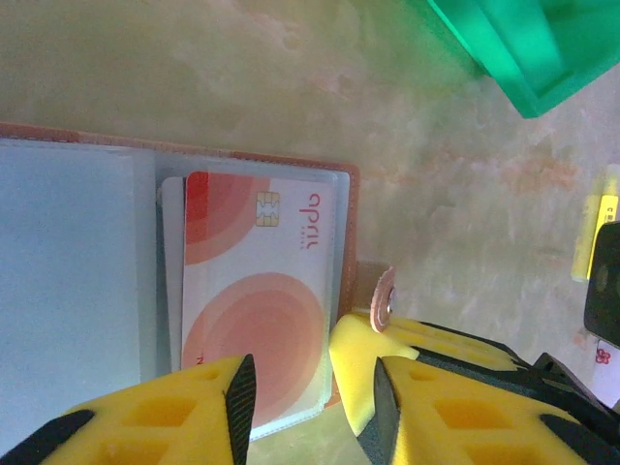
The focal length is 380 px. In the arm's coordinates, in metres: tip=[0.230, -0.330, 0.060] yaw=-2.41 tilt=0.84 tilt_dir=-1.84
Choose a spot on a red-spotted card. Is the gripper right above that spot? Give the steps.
Red-spotted card: at (253, 292)
Spot straight below the gripper: (237, 316)
Offset right in the picture ≈ 0.007 m
Offset up in the picture ≈ 0.007 m
Picture right, in the arm's axes = (cos(yaw), sin(yaw)) = (cos(-2.41), sin(-2.41)) = (-0.744, -0.668)
Picture up, in the arm's axes = (-sin(yaw), cos(yaw)) = (0.668, -0.744)
Move = offset right × picture right + offset up × picture up = 0.007 × (-0.744, -0.668) + 0.007 × (0.668, -0.744) = (-0.001, -0.010) m
Target = tip + move = (0.230, -0.330) + (-0.001, -0.010) = (0.229, -0.340) m
Length of the move = √((-0.001)² + (-0.010)²) = 0.010 m
Lined up (within 0.02 m)? 0.010 < 0.02, so yes
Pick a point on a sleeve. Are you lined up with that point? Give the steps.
Sleeve: at (338, 281)
Spot straight below the gripper: (237, 316)
Offset right in the picture ≈ 0.048 m
Offset up in the picture ≈ 0.004 m
Picture right, in the arm's axes = (cos(yaw), sin(yaw)) = (cos(-2.41), sin(-2.41)) = (-0.744, -0.668)
Picture up, in the arm's axes = (-sin(yaw), cos(yaw)) = (0.668, -0.744)
Move = offset right × picture right + offset up × picture up = 0.048 × (-0.744, -0.668) + 0.004 × (0.668, -0.744) = (-0.033, -0.035) m
Target = tip + move = (0.230, -0.330) + (-0.033, -0.035) = (0.197, -0.365) m
Length of the move = √((-0.033)² + (-0.035)²) = 0.048 m
Lined up (within 0.02 m)? 0.048 ≥ 0.02, so no
